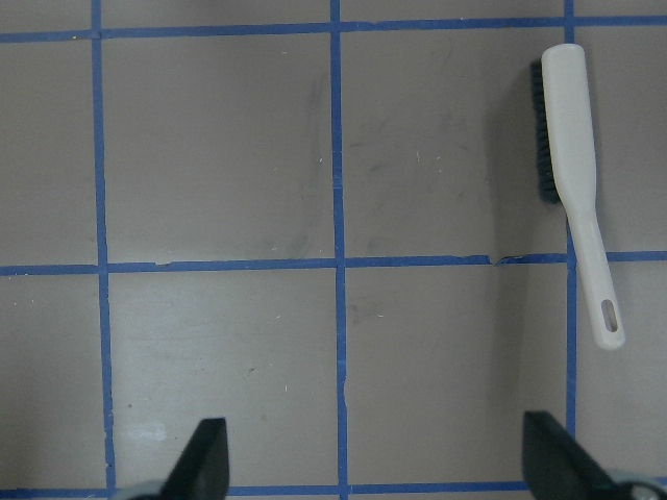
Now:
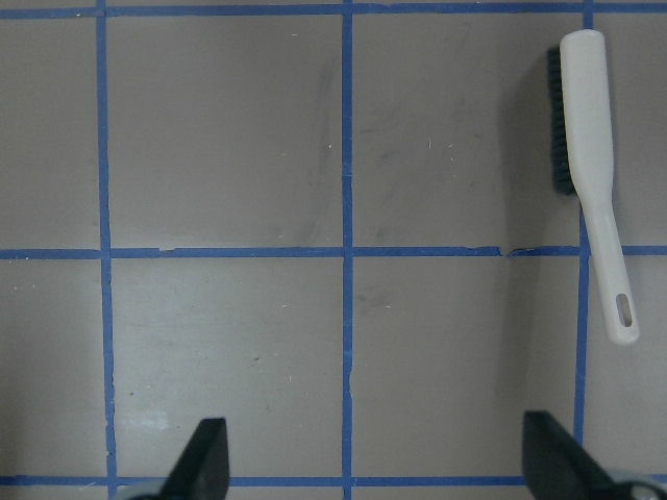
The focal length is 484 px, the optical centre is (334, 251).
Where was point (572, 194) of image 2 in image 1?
[558, 202]
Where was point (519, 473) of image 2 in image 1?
[518, 476]
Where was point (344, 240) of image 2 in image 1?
[336, 251]
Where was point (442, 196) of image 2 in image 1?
[431, 206]
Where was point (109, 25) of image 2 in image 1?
[105, 47]
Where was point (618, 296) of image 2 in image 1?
[603, 302]
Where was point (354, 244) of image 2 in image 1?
[346, 255]
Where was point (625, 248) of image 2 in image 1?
[610, 254]
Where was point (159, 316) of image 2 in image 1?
[157, 328]
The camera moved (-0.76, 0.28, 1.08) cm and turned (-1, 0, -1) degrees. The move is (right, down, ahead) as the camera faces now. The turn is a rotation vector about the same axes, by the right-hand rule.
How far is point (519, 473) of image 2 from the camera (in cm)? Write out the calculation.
Match in image 1: (518, 476)
Lens distortion: small
Without the rotation = (518, 476) rotated by (1, 0, 1) degrees = (513, 469)
Shift in x = 513 - 519 = -6 px, too small to triangulate
Estimated depth ≈ 50.0 cm
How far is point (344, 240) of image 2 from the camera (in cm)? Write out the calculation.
Match in image 1: (336, 251)
Lens distortion: small
Without the rotation = (336, 251) rotated by (1, 0, 1) degrees = (336, 243)
Shift in x = 336 - 344 = -8 px, too small to triangulate
Estimated depth ≈ 48.6 cm
